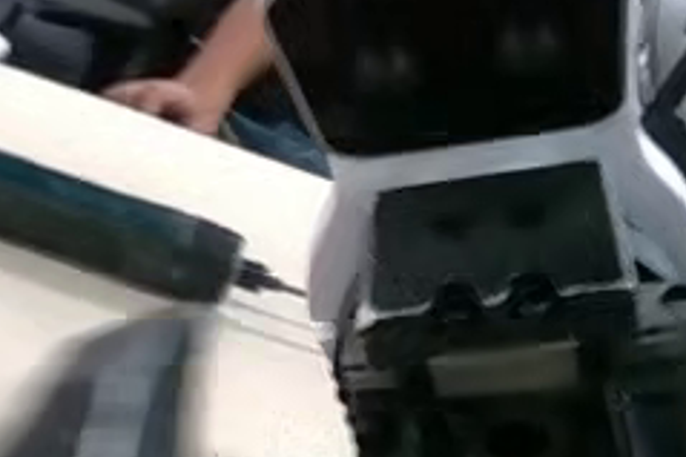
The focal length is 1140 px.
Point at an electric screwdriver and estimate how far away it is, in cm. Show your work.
Location: (162, 251)
Opposite edges: (75, 267), (102, 188)
Apparent size = sqrt((102 - 75)^2 + (267 - 188)^2) = 83 px
True size ≈ 3.8 cm
Distance from the camera = focal length * true size / apparent size = 1140 * 3.8 / 83 = 52.2 cm
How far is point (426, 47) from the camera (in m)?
0.140
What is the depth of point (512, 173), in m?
0.161
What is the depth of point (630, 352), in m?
0.142
